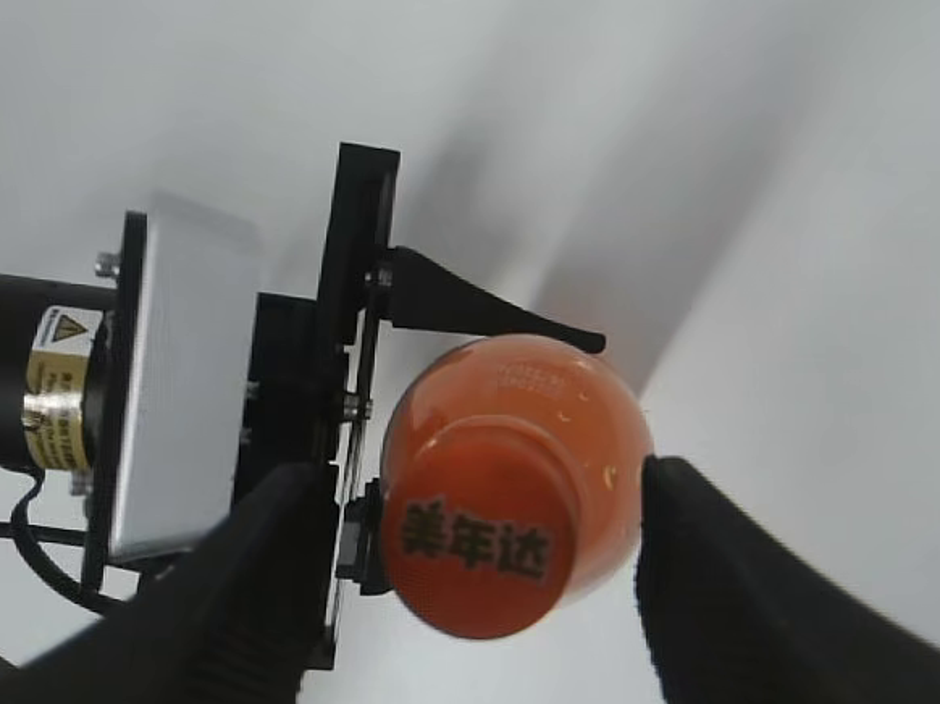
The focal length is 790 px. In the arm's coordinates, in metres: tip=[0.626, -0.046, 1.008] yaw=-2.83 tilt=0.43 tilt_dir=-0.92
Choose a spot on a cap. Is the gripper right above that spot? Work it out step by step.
Cap: pixel (482, 546)
Spot straight below the gripper: (480, 524)
Gap right in the image ≈ 0.000 m
Gap up in the image ≈ -0.002 m
Image right, in the arm's axes = (cos(yaw), sin(yaw)) = (cos(-2.83), sin(-2.83)) = (-0.952, -0.307)
Image up, in the arm's axes = (-sin(yaw), cos(yaw)) = (0.307, -0.952)
Move = gap right · image right + gap up · image up = 0.000 · (-0.952, -0.307) + (-0.002) · (0.307, -0.952) = (-0.001, 0.002) m
Target = tip + move = (0.626, -0.046) + (-0.001, 0.002) = (0.625, -0.044) m
Distance to move = √((-0.001)² + 0.002²) = 0.002 m
Lined up (within 0.02 m)? 0.002 < 0.02, so yes
